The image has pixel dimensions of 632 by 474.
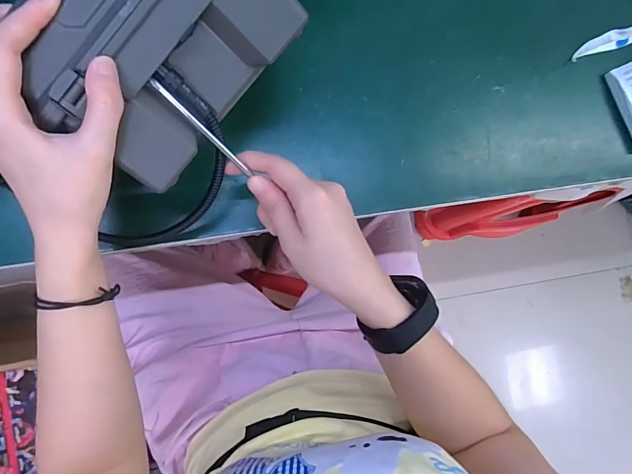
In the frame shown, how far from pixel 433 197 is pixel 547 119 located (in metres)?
0.140

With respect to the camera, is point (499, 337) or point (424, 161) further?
point (499, 337)

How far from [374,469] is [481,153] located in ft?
0.988

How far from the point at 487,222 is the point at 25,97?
35.68 inches

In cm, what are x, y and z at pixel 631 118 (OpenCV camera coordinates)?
(30.9, -11.6, 40.9)

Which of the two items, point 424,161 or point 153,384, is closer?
point 424,161

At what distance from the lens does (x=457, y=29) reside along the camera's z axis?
0.408m

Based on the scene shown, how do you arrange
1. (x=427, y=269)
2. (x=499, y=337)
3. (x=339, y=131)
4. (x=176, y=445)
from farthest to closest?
1. (x=427, y=269)
2. (x=499, y=337)
3. (x=176, y=445)
4. (x=339, y=131)

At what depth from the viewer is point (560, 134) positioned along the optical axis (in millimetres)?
410

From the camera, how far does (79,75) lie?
237 mm

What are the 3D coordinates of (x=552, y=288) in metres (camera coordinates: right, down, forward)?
(0.739, 0.163, 1.291)

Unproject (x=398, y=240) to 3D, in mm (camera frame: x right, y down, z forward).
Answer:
(120, 6, 599)

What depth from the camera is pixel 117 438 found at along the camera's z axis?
30.9 centimetres

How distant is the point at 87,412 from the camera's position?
0.972ft

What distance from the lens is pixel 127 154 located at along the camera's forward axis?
0.271 m

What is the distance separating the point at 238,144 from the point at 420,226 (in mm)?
802

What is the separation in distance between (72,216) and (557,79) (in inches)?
17.55

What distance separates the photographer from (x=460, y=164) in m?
0.399

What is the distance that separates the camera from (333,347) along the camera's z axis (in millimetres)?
476

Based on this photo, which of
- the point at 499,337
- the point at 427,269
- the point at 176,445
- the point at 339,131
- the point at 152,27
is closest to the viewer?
the point at 152,27

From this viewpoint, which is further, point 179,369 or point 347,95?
point 179,369

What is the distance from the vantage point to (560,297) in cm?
127.4

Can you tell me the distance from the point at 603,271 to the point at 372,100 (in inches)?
43.35
